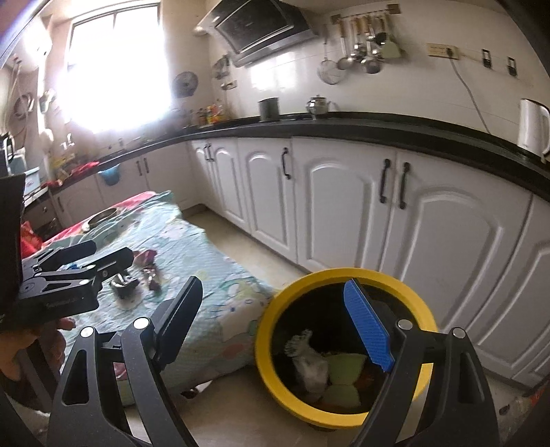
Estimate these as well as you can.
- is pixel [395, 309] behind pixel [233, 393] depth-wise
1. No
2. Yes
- 2
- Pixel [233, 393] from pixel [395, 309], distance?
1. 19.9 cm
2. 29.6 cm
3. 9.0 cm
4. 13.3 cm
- 2
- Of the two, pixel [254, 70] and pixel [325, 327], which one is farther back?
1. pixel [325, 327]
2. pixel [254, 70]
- 2
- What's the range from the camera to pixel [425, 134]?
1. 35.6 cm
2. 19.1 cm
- 1
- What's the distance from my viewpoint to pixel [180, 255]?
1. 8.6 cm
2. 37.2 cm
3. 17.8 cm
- 2
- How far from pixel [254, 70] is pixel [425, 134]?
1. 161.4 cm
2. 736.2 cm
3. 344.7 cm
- 1
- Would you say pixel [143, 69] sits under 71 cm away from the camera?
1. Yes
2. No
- 2
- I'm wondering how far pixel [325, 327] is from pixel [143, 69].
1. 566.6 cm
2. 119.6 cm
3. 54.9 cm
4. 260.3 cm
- 4
